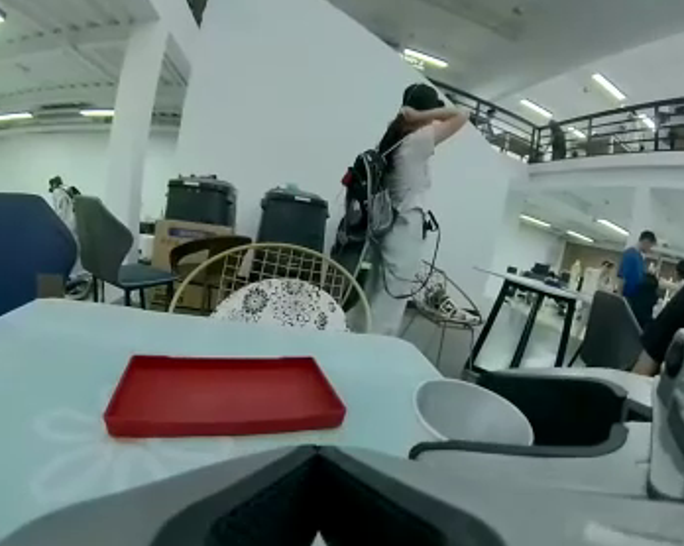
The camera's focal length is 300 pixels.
(1) Quick one: depth of the spot at (327, 71)? Use m. Tell me briefly.
Solution: 2.88 m.
(2) Distance of the spot at (401, 181) from camera < 1.9 m? Reply YES or NO.
Solution: YES
(3) Estimate depth: the spot at (529, 83). Use m. Tell me briefly.
Solution: Looks like 5.47 m.
(4) i need the depth for the spot at (341, 393)
Use m. Tell me briefly.
Solution: Estimated at 0.30 m.
(5) Of the spot at (451, 244) and the spot at (179, 154), which sits deeper in the scene? Answer in a sentence.
Solution: The spot at (451, 244) is further.
